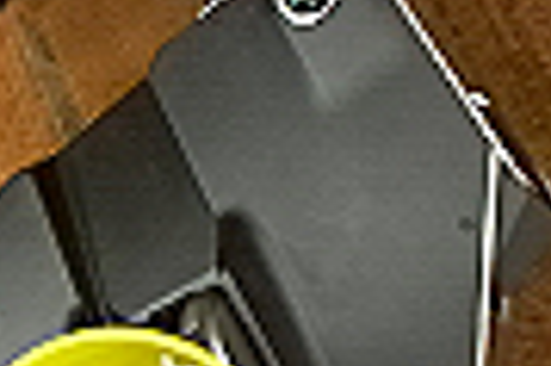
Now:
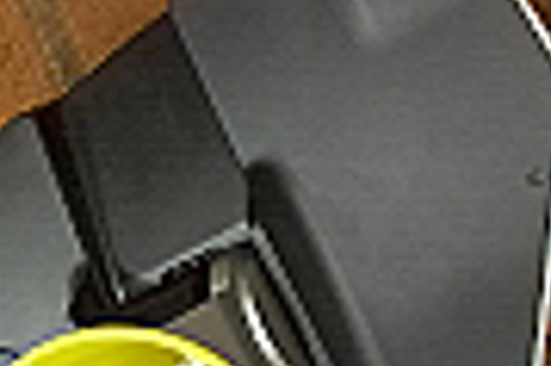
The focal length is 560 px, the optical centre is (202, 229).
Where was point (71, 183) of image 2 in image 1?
[66, 232]
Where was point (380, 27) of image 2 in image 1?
[329, 95]
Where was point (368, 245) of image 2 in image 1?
[326, 287]
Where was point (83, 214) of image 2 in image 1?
[77, 259]
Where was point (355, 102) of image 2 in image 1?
[311, 159]
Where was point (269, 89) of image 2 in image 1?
[236, 148]
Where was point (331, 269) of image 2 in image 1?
[294, 310]
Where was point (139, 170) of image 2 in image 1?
[127, 220]
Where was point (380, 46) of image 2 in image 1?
[330, 110]
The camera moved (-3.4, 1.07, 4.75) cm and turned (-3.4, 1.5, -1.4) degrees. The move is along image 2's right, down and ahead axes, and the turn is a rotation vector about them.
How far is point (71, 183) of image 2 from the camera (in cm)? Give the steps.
Match in image 1: (66, 232)
Lens distortion: small
Corrected for the turn = (66, 232) rotated by (3.4, -1.5, 1.4) degrees = (51, 195)
Shift in x = 51 - 71 = -20 px
Pixels from centre = 51 - 202 = -151 px
Depth = (focal length × move right - pixels from centre × move ahead) / shift = (560 × (-3.4) - (-151) × 4.75) / (-20) = (-1904 - (-717.25)) / (-20) = -1186.75 / (-20) = 59.3 cm
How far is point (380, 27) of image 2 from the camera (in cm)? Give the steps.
Match in image 1: (329, 95)
Lens distortion: small
Corrected for the turn = (329, 95) rotated by (3.4, -1.5, 1.4) degrees = (319, 63)
Shift in x = 319 - 380 = -61 px
Pixels from centre = 319 - 202 = 117 px
Depth = (focal length × move right - pixels from centre × move ahead) / shift = (560 × (-3.4) - 117 × 4.75) / (-61) = (-1904 - 555.75) / (-61) = -2459.75 / (-61) = 40.3 cm
